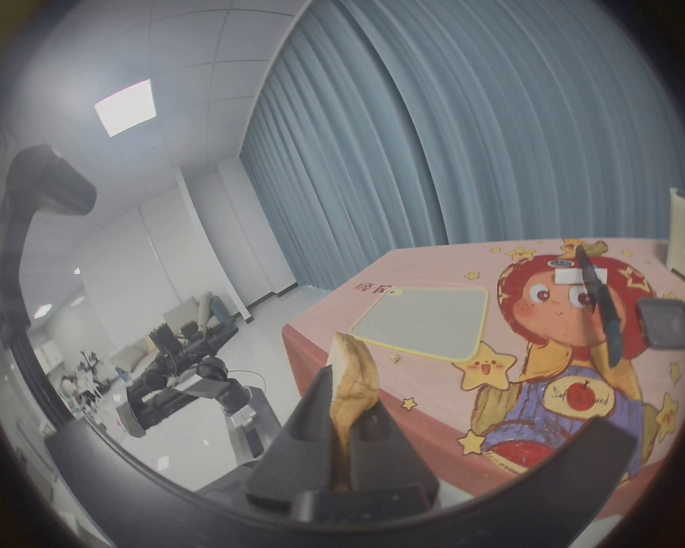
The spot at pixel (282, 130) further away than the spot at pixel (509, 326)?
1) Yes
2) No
1)
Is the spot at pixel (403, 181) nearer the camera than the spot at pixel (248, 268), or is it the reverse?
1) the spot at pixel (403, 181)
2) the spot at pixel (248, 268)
1)
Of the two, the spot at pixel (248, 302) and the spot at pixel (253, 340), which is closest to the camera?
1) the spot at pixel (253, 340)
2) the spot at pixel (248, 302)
1)
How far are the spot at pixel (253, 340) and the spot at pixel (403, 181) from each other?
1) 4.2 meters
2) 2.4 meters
2)
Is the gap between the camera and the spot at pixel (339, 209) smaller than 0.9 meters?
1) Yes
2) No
2)
